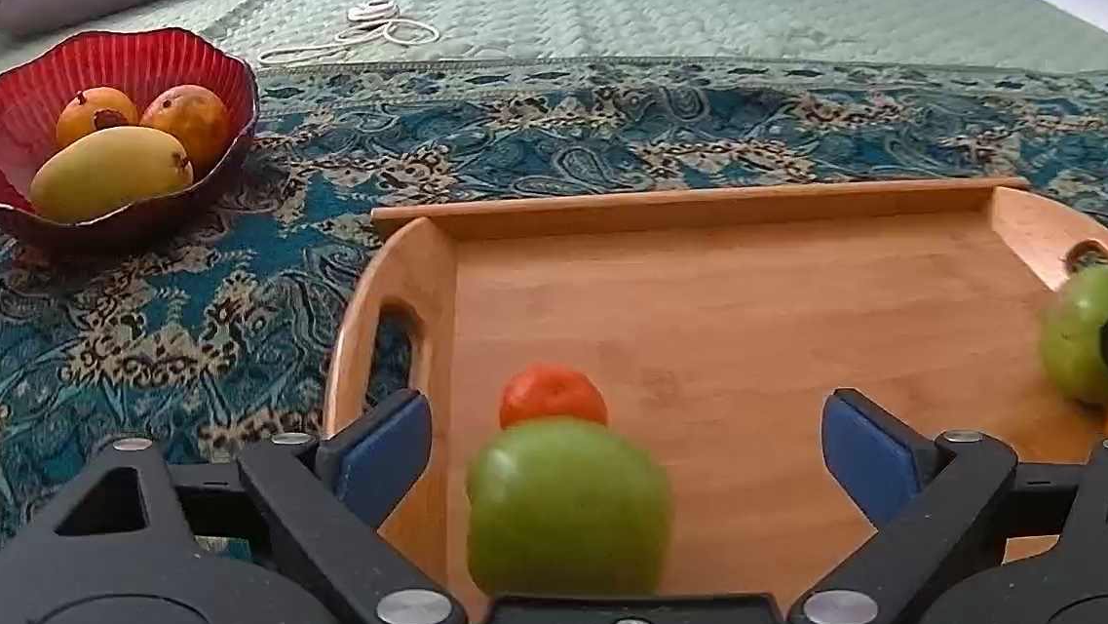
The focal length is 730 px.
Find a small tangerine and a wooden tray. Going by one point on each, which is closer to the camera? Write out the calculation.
Small tangerine: at (554, 395), depth ≈ 23.2 cm
Wooden tray: at (733, 290), depth ≈ 33.5 cm
Depths: 23.2 < 33.5
Closer to the camera: small tangerine
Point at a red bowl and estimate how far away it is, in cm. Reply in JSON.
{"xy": [13, 123], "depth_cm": 35.5}
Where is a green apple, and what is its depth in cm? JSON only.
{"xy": [566, 519], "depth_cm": 16.5}
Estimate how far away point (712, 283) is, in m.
0.34
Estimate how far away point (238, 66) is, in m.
0.46
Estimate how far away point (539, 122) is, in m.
0.50
